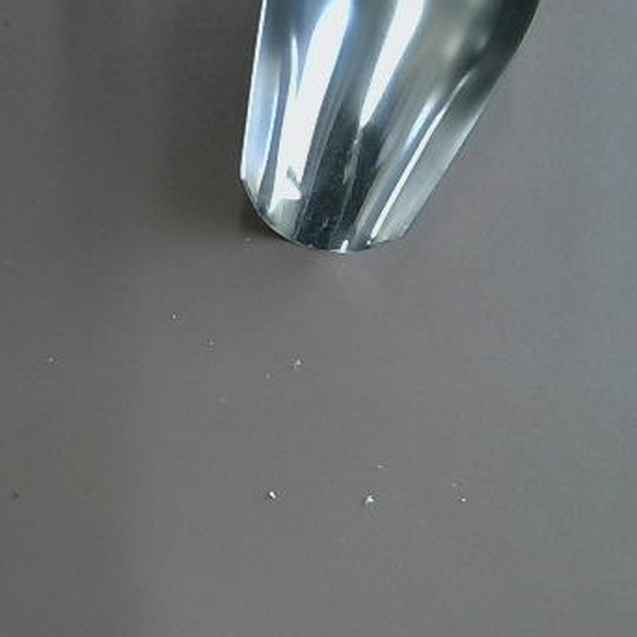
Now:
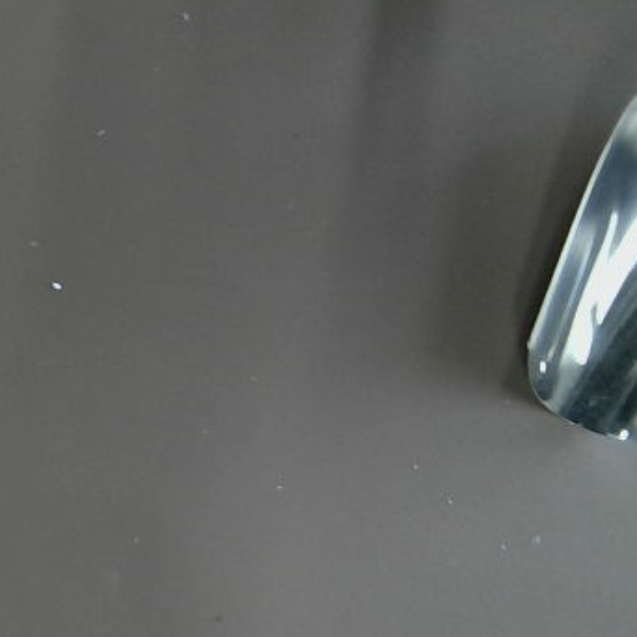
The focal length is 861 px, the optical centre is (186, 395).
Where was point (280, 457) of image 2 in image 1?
[46, 331]
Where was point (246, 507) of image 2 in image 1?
[24, 384]
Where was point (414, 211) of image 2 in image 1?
[128, 76]
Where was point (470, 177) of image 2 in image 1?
[174, 35]
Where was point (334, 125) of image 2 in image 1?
[38, 9]
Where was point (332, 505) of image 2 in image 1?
[103, 367]
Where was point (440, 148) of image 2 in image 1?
[141, 12]
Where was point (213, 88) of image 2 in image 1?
out of view
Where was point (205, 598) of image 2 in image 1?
[1, 478]
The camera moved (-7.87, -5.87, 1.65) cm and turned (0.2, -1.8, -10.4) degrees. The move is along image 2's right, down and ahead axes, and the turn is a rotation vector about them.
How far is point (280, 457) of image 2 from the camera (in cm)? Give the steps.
Match in image 1: (46, 331)
Lens distortion: small
Without the rotation = (46, 331) rotated by (-0.2, 1.8, 10.4) degrees = (87, 313)
Parallax in x = 87 - 280 = -193 px
Pixels from centre = 87 - 186 = -99 px
Depth = (focal length * move right - pixels from centre * move ahead) / parallax = (861 * (-7.87) - (-99) * 1.65) / (-193) = (-6776.07 - (-163.35)) / (-193) = -6612.72 / (-193) = 34.3 cm
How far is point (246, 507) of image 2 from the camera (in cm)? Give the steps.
Match in image 1: (24, 384)
Lens distortion: small
Without the rotation = (24, 384) rotated by (-0.2, 1.8, 10.4) degrees = (56, 361)
Parallax in x = 56 - 246 = -190 px
Pixels from centre = 56 - 186 = -130 px
Depth = (focal length * move right - pixels from centre * move ahead) / parallax = (861 * (-7.87) - (-130) * 1.65) / (-190) = (-6776.07 - (-214.5)) / (-190) = -6561.57 / (-190) = 34.5 cm
